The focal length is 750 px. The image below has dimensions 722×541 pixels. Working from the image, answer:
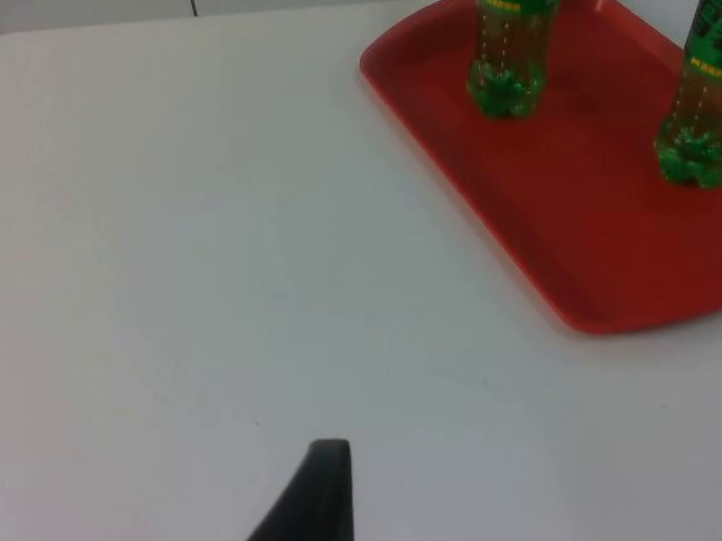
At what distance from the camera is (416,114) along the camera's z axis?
2.032 ft

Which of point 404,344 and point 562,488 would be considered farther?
point 404,344

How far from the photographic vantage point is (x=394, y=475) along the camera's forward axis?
417mm

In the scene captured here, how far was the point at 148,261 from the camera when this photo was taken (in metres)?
0.53

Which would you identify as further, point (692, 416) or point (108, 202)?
point (108, 202)

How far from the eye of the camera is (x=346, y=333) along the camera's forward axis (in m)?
0.48

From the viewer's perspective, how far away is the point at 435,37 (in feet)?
2.21

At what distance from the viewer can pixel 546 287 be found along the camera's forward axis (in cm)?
48.8

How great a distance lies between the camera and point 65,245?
1.771 feet

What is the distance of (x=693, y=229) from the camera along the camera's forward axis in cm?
52.8

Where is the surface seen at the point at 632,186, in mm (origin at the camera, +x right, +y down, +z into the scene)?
(201, -62, 557)

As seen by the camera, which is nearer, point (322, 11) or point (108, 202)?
point (108, 202)

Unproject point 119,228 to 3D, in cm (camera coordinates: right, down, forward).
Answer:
(-17.5, -3.0, 54.9)

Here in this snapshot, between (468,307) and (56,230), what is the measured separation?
300mm

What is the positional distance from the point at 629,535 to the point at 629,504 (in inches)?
0.67

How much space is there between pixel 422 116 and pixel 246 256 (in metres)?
0.20

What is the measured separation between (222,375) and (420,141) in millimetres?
240

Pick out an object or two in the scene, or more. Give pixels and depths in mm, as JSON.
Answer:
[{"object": "tray", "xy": [586, 246], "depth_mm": 521}]
